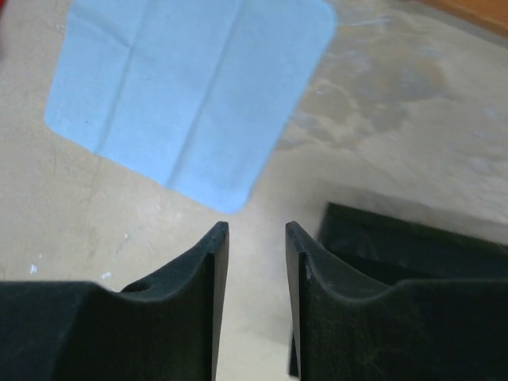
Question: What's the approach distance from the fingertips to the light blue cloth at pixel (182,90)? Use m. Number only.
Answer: 0.082

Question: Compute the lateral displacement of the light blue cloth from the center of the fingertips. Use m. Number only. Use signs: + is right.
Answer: -0.044

